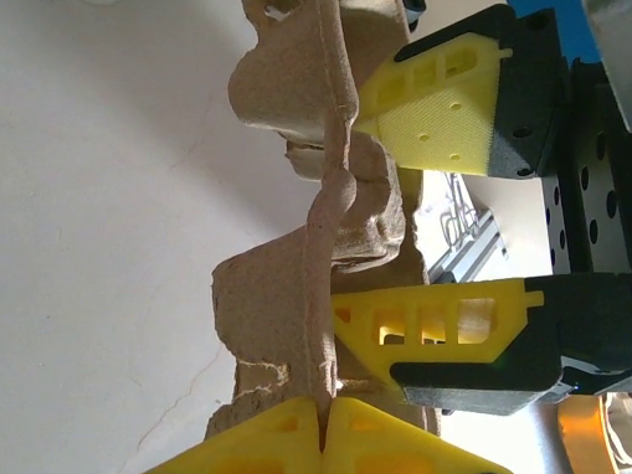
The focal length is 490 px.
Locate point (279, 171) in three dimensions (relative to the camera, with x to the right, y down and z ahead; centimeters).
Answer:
(-3.3, -5.9, 44.5)

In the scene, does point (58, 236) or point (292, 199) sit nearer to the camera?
point (58, 236)

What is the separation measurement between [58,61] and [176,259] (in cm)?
15.0

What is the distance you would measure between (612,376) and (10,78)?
33.2 centimetres

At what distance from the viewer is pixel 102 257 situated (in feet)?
1.007

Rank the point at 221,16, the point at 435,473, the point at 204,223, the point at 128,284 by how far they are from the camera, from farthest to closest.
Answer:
the point at 221,16 > the point at 204,223 > the point at 128,284 > the point at 435,473

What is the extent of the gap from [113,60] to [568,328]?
341 millimetres

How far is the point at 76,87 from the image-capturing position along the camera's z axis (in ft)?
1.045

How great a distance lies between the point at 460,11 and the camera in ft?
2.329

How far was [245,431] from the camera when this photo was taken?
3.01 inches

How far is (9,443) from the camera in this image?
249mm

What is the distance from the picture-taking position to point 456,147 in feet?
0.561

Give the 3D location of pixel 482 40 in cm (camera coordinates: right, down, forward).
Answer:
(4.9, -5.8, 14.4)

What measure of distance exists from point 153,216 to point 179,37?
0.155 m

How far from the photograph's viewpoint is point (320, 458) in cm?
6.8

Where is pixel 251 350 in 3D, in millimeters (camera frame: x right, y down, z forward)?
(-15, 26, 112)

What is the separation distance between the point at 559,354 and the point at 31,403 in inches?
10.49

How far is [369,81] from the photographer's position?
16.8cm

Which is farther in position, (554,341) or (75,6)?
(75,6)

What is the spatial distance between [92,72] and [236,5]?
176mm

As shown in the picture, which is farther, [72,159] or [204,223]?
[204,223]

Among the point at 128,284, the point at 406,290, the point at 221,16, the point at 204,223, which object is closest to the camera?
the point at 406,290

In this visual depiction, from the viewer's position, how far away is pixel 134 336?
0.311m
